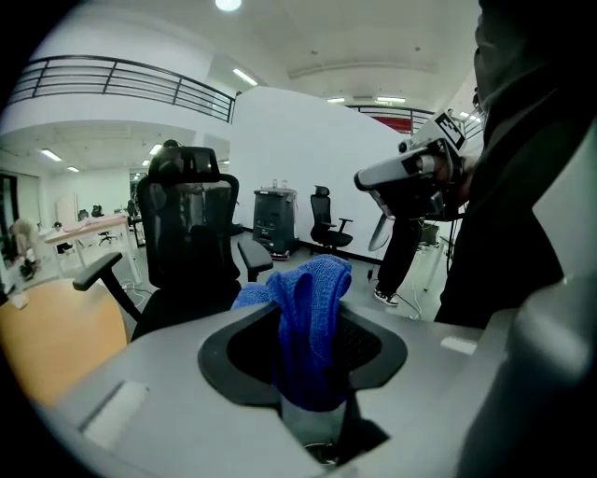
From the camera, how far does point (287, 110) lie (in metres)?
2.211

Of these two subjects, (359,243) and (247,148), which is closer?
(359,243)

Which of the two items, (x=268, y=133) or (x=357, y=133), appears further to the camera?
(x=268, y=133)

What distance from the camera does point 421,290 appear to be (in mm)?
1478

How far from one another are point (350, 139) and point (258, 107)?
88.32 inches

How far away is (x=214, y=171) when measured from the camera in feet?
1.825

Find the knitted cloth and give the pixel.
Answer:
(307, 308)

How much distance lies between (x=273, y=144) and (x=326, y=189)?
1498 mm

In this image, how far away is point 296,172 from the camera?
2.443m

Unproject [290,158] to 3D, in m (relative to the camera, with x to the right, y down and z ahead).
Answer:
(-0.187, -1.429, 2.428)

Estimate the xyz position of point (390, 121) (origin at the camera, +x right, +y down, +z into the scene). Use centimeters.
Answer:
(229.3, -289.2, 264.3)

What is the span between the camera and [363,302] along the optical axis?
1.355m

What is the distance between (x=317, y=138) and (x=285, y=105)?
108.8 centimetres

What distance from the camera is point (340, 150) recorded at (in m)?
2.050

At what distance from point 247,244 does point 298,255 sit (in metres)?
1.870

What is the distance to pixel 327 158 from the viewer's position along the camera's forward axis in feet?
7.107

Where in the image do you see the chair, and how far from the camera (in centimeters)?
(191, 246), 57.6 centimeters

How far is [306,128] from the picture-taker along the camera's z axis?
2.168 metres

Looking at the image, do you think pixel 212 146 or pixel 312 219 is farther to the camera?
pixel 212 146
